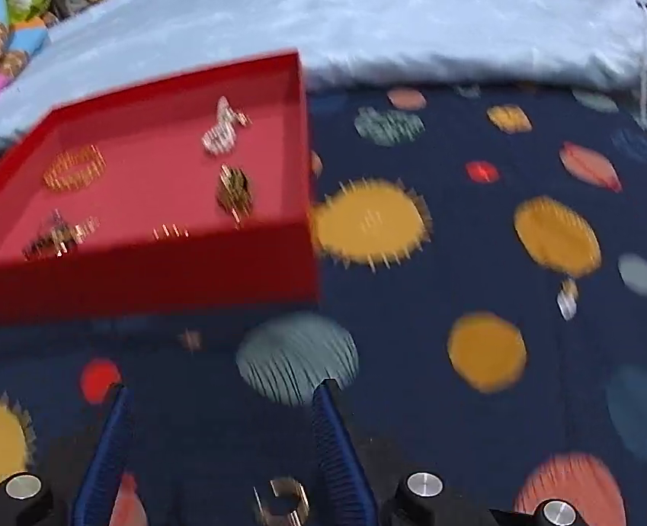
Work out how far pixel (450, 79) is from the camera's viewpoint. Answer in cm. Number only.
38.4
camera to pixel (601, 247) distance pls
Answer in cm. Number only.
22.9
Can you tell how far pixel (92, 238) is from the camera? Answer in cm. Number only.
28.7
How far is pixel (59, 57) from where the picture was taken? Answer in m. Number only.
0.588
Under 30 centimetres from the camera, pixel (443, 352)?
yes
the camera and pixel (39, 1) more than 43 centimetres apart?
yes
